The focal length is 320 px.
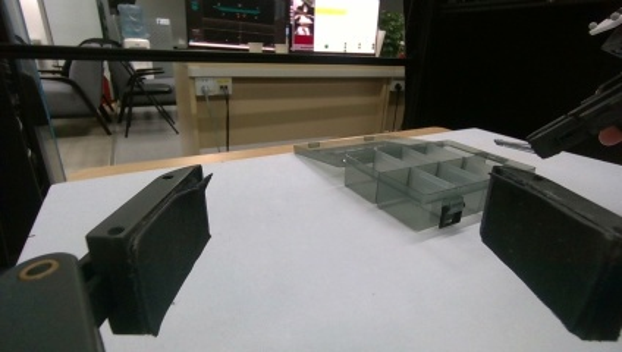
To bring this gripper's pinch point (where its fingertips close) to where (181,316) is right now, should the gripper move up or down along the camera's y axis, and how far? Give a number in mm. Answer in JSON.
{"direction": "down", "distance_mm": 88}

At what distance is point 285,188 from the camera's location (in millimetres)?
394

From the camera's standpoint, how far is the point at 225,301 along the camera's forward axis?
0.217 metres

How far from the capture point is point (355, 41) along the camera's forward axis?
2215mm

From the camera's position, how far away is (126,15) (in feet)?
8.579

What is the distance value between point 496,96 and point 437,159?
2.280 ft

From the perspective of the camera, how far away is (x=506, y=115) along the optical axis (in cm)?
94.9

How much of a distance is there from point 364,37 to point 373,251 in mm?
2215

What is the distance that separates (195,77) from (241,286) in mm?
1459

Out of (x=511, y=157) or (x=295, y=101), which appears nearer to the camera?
(x=511, y=157)

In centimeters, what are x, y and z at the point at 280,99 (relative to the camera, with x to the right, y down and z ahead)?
(-16.3, -41.5, 171.0)

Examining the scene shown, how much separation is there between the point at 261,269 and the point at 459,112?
1.045 meters

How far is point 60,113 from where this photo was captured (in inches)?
101.86

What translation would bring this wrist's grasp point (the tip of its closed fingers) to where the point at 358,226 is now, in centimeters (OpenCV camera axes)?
(3.7, 4.8, 20.5)

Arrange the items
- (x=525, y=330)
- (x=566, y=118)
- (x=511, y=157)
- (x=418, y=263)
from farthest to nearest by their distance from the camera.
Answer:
(x=511, y=157) > (x=566, y=118) > (x=418, y=263) > (x=525, y=330)

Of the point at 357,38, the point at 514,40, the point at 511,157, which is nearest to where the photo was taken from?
the point at 511,157

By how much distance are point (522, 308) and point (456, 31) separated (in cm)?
106.9

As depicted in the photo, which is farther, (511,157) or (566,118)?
(511,157)

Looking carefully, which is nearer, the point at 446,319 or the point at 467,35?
the point at 446,319

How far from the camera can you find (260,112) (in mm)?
1682

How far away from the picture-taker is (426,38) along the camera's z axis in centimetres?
105.1

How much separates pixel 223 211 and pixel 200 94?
133.8 cm

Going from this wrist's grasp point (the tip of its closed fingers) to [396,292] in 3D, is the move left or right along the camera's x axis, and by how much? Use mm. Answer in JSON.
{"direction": "right", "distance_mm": 53}

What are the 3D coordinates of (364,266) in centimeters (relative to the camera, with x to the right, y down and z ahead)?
(4.4, 7.3, 26.0)

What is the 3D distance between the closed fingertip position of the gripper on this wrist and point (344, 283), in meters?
0.151

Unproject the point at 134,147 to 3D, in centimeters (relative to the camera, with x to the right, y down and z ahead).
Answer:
(-137.6, -22.5, 246.4)

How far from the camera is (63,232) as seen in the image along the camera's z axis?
28.5 cm
